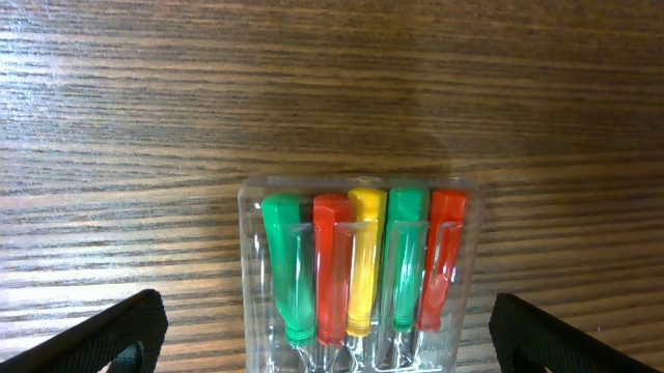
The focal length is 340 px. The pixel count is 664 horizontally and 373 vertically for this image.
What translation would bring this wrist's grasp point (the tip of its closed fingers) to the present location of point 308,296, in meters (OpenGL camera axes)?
(-0.006, 0.000, -0.009)

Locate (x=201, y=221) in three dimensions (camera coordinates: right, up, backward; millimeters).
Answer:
(-42, -12, -110)

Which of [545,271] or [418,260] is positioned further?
[545,271]

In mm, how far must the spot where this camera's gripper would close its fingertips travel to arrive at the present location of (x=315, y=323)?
18

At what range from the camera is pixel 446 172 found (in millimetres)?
115

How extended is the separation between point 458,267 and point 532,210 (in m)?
0.034

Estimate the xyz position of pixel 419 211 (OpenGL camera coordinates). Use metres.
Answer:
(0.028, -0.008, -0.104)

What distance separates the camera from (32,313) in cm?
11.3

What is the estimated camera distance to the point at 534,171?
11.8 centimetres

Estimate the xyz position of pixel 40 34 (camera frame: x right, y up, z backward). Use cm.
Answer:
(-7.8, 4.1, -9.1)

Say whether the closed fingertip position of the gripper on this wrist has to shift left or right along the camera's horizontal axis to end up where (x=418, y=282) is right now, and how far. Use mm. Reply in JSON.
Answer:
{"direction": "right", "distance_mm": 29}

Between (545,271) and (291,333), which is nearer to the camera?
(291,333)

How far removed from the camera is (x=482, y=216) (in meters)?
0.121

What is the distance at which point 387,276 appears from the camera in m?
0.109

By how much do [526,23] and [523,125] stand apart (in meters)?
0.032

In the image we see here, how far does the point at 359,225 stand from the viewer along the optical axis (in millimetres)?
100

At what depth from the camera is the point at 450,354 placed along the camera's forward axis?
0.448ft

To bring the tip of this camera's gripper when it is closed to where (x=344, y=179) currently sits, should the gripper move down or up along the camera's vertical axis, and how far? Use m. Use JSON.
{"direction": "up", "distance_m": 0.037}

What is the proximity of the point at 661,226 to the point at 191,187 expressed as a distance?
0.578 feet

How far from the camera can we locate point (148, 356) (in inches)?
3.44

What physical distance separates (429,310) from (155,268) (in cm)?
9.4

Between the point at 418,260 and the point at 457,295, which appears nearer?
the point at 418,260

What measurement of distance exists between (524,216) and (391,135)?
0.197ft

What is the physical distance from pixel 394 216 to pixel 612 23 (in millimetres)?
93

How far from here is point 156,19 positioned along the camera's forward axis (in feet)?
0.304
